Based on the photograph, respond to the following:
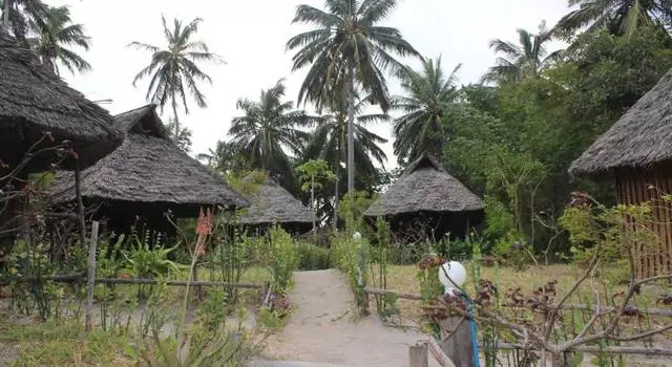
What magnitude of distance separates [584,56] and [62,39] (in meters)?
21.5

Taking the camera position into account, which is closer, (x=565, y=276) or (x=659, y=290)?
(x=659, y=290)

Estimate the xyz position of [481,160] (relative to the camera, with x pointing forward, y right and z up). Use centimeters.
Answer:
(1702, 450, 70)

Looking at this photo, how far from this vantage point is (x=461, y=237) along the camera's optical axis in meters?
17.7

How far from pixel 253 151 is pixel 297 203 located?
7918 mm

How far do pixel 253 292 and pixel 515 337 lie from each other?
210 inches

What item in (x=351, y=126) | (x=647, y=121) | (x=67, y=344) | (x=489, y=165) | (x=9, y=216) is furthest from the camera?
(x=351, y=126)

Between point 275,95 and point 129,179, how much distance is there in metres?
19.2

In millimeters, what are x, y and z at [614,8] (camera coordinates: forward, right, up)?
(16516, 8373, 5251)

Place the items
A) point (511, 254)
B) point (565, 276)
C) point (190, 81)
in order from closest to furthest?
1. point (565, 276)
2. point (511, 254)
3. point (190, 81)

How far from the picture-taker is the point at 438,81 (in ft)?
87.1

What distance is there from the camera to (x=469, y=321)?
9.49 ft

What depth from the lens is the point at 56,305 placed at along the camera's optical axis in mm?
4770

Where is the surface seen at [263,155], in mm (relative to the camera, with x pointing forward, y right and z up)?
(27844, -3695, 1409)

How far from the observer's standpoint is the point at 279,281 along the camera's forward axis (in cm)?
742

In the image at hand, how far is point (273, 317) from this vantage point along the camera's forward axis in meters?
3.83

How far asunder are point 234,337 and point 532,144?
1332cm

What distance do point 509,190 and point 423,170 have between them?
4552 mm

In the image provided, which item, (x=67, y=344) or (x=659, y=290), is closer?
(x=67, y=344)

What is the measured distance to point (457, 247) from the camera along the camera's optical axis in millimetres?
15914

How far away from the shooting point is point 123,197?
980 cm

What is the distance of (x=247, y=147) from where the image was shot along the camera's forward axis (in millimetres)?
28609

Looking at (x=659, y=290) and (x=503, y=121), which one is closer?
(x=659, y=290)
